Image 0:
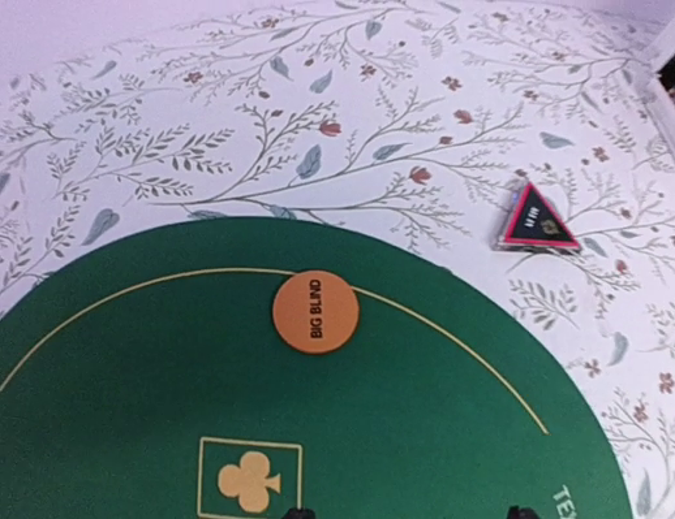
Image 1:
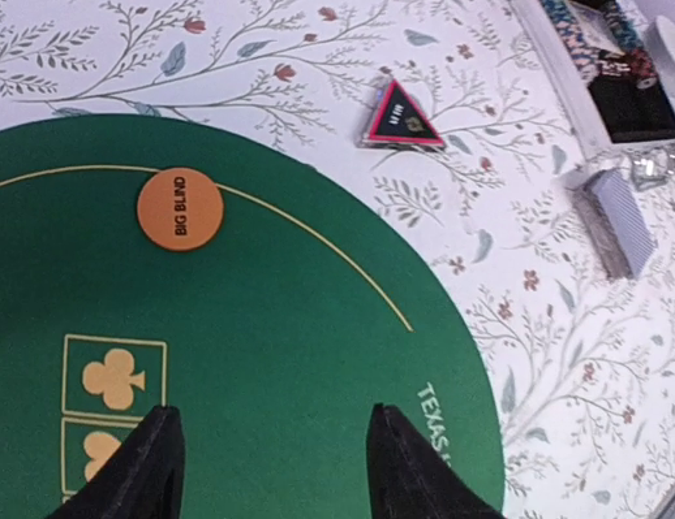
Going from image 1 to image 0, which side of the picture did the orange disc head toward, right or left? Right.
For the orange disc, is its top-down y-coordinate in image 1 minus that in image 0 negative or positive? Negative.
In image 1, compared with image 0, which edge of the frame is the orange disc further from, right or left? Right.
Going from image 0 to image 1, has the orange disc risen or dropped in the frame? Risen.
